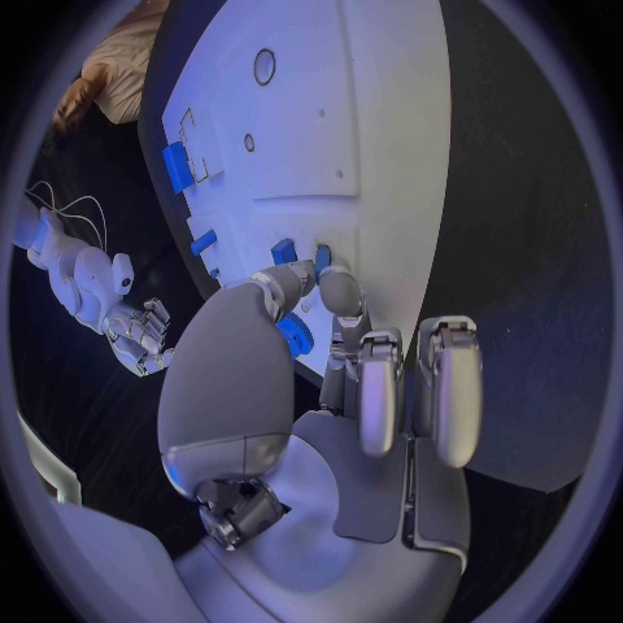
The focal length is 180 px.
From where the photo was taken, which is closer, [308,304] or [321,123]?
[321,123]

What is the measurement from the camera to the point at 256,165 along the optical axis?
0.12 m

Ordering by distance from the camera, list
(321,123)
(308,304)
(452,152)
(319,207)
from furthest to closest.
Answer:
(308,304) → (319,207) → (321,123) → (452,152)

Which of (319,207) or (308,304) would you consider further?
(308,304)

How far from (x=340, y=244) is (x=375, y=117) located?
2.83 inches

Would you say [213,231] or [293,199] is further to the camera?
[213,231]

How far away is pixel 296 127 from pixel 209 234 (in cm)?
17.8

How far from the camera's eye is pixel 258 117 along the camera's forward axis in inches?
3.81

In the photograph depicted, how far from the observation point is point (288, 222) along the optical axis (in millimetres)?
141

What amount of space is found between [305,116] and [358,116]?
0.106 feet

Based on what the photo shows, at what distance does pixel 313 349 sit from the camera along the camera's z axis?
0.859 feet

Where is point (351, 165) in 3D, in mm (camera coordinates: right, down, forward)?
(21, -68, 88)

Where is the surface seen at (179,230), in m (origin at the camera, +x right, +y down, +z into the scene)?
(-0.328, -0.160, 0.343)

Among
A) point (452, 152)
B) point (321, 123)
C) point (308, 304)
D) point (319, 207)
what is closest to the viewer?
point (452, 152)

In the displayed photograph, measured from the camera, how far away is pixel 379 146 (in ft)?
0.26

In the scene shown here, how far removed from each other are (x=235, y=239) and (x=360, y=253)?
168 mm

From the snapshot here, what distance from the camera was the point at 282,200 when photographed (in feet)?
0.45

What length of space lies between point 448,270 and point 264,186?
14.8cm

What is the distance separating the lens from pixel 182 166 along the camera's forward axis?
0.552ft

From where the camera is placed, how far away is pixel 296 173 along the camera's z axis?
0.358 feet

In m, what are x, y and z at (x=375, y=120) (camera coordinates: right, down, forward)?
(0.033, -0.082, 0.070)

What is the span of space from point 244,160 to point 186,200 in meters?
0.22

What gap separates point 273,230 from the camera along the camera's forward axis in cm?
15.7
